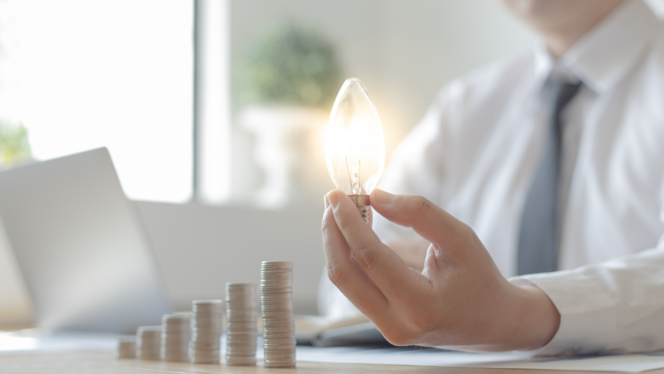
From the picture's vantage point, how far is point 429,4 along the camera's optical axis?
3.26 meters

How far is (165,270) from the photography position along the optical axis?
2244 mm

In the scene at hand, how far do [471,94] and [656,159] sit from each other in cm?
55

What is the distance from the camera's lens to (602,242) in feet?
3.46

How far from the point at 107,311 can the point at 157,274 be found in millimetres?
191

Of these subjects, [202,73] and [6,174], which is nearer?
[6,174]

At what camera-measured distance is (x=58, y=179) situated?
80 centimetres

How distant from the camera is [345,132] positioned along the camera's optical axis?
45 cm

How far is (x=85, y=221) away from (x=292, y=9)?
2.42 meters

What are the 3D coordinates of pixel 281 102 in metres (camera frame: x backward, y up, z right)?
(-2.61, 0.42, -0.25)

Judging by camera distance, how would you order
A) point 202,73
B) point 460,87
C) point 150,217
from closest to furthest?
point 460,87, point 150,217, point 202,73

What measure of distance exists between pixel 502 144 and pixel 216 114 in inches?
69.2

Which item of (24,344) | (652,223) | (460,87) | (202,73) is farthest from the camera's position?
(202,73)

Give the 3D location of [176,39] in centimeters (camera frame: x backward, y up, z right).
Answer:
(-270, 75, -80)

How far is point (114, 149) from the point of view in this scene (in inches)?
95.2

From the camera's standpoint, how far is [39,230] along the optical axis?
0.88 meters

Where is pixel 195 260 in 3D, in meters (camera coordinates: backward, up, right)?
(-2.33, -0.32, -0.60)

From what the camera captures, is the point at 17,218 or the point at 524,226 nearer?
the point at 17,218

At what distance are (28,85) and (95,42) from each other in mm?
374

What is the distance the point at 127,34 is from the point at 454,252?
2483 mm

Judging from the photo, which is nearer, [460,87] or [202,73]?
[460,87]

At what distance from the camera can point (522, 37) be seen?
8.63ft

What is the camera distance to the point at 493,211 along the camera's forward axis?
4.09 feet
